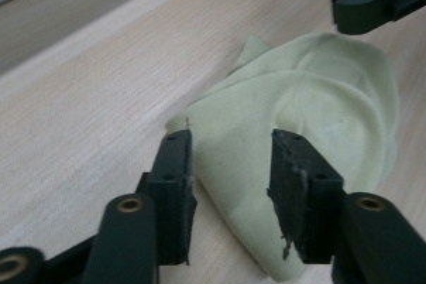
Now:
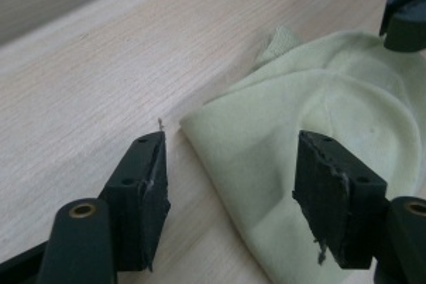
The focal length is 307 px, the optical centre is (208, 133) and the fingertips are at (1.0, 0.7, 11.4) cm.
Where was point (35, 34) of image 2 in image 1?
[34, 60]
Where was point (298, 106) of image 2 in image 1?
[270, 104]
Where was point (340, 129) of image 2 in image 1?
[311, 121]
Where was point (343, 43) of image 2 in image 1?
[309, 45]
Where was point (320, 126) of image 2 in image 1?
[292, 120]
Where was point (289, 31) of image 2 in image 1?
[260, 39]
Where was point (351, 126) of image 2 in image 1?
[321, 118]
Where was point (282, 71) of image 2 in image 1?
[254, 73]
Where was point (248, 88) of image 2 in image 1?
[223, 90]
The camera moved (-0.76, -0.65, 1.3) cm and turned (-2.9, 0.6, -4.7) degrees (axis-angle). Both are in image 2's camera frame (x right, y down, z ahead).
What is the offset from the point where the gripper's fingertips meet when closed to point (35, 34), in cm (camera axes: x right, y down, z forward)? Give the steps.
Same point in image 1: (34, 60)
Lens distortion: small
Corrected for the turn = (34, 60) rotated by (2.9, -0.6, 4.7) degrees = (34, 28)
Disparity in y = 28 - 34 = -6 px, too small to triangulate
Estimated depth ≈ 12.3 cm
Right of the camera = (x - centre x) · depth / focal length = (35 - 208) · 12.3 / 307 = -6.9 cm
Down from the camera = (y - centre y) · depth / focal length = (34 - 133) · 12.3 / 307 = -4.0 cm
From the fingertips = (right, down, depth) - fingertips = (-6.9, -4.0, 12.3) - (1.0, 0.7, 11.4) = (-7.9, -4.7, 0.9) cm
Between the fingers? no
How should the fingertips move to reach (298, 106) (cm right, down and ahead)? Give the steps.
Same point in image 1: (270, 104)
Lens distortion: small
Corrected for the turn = (270, 104) rotated by (2.9, -0.6, 4.7) degrees = (270, 93)
Disparity in x = 270 - 298 = -28 px
Pixels from centre = 270 - 208 = 62 px
Depth = (focal length · move right - pixels from centre · move ahead) / disparity = (307 · (-0.76) - 62 · 1.3) / (-28) = (-233.32 - 80.6) / (-28) = -313.92 / (-28) = 11.2 cm
Right of the camera = (x - centre x) · depth / focal length = (298 - 208) · 11.2 / 307 = 3.3 cm
Down from the camera = (y - centre y) · depth / focal length = (106 - 133) · 11.2 / 307 = -1.0 cm
From the fingertips = (right, down, depth) - fingertips = (3.3, -1.0, 11.2) - (1.0, 0.7, 11.4) = (2.3, -1.7, -0.2) cm
Between the fingers? maybe
